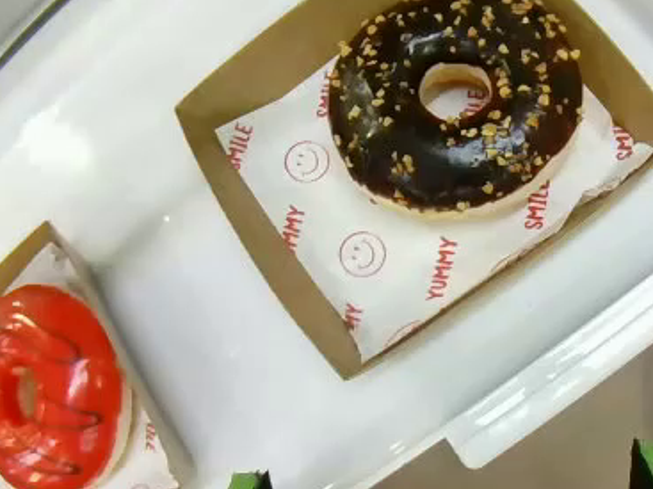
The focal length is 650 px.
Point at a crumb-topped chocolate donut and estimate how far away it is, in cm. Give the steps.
Pixel: (479, 32)
Opposite edges: (330, 99), (580, 99)
Size in the image = 580 - 330 = 250 px
Physical size ≈ 8.9 cm
Distance from the camera = focal length · physical size / size in the image = 650 · 8.9 / 250 = 23.1 cm
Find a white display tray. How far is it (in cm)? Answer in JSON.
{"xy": [68, 139], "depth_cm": 28.7}
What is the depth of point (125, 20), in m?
0.291
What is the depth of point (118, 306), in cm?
27.0
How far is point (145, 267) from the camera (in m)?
0.270
